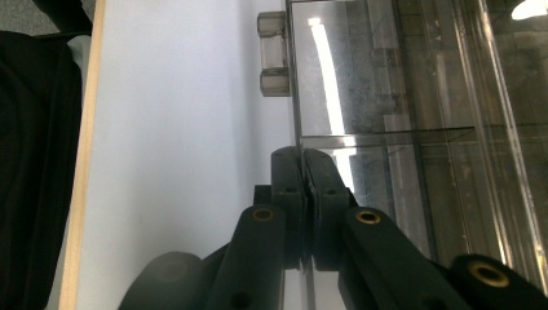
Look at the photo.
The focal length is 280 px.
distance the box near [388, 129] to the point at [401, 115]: 1.3 cm
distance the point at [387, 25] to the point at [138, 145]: 18.9 cm
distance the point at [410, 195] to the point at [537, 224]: 7.2 cm
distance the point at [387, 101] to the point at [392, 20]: 6.0 cm
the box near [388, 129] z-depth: 17.9 cm
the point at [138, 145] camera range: 18.8 cm
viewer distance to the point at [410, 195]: 17.0 cm
